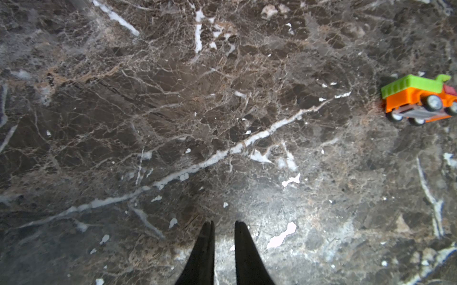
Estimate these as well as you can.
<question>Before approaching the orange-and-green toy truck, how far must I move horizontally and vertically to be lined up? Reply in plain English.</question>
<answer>Shift 6.1 inches right and 2.4 inches up.</answer>
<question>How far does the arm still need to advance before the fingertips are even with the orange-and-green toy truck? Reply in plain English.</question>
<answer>Approx. 2.8 inches.</answer>
